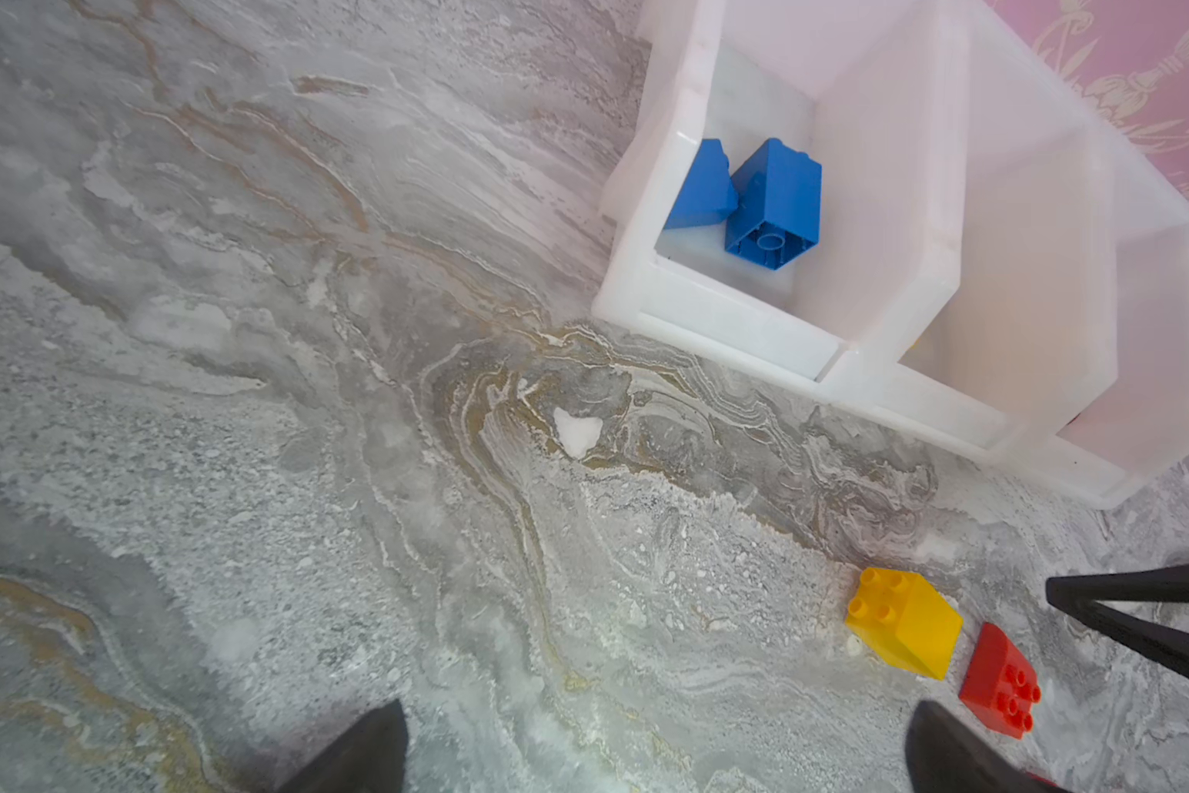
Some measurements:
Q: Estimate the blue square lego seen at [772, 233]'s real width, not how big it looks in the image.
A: Around 37 mm.
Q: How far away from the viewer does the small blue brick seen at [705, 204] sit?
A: Around 232 mm.
